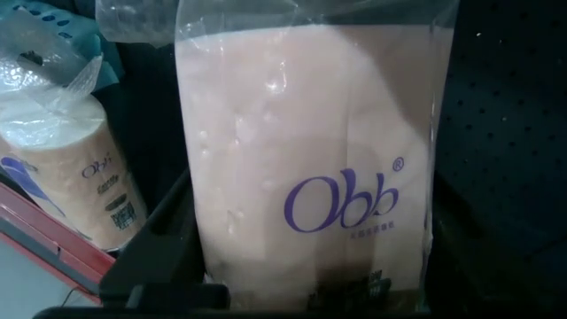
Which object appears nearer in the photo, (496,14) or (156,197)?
(496,14)

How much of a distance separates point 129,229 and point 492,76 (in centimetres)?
45.4

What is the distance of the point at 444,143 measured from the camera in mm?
398

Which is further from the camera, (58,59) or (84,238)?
(84,238)

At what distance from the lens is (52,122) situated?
232mm

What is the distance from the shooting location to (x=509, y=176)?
38.6 centimetres

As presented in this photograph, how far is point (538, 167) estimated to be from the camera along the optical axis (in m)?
0.363

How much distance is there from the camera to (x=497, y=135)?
1.180ft

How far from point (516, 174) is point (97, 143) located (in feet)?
1.594

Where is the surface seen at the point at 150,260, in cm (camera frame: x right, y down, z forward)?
(-3.3, 2.5, 7.3)

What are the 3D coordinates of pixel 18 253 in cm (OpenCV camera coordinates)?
(-102.1, 36.7, 113.8)

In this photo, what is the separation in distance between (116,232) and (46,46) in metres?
0.205

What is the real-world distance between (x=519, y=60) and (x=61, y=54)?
0.460 meters

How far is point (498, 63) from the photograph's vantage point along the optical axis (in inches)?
12.23

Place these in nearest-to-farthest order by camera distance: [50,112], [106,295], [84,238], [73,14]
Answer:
[106,295]
[50,112]
[84,238]
[73,14]

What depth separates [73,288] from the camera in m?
1.095

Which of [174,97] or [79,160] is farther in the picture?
[174,97]

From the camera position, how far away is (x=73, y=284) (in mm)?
1090

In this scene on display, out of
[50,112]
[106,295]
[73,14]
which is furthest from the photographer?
[73,14]

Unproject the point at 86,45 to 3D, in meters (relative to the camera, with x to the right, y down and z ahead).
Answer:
(-0.335, -0.196, 0.501)

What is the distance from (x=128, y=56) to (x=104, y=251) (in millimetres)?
387

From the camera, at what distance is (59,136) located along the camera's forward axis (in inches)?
9.02

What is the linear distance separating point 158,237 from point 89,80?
21.9 centimetres
